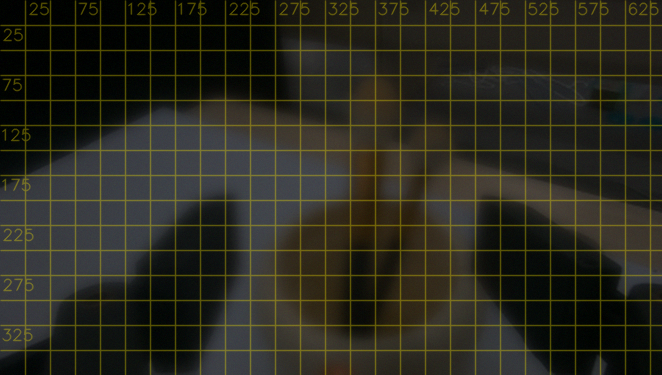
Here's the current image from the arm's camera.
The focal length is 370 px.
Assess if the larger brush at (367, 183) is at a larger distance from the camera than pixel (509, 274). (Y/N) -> Y
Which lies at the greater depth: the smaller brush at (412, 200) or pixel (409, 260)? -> pixel (409, 260)
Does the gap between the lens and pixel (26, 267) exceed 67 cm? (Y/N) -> N
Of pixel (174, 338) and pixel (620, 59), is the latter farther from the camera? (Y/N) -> Y
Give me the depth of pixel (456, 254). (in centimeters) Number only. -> 16
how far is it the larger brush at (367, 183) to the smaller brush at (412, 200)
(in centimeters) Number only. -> 2
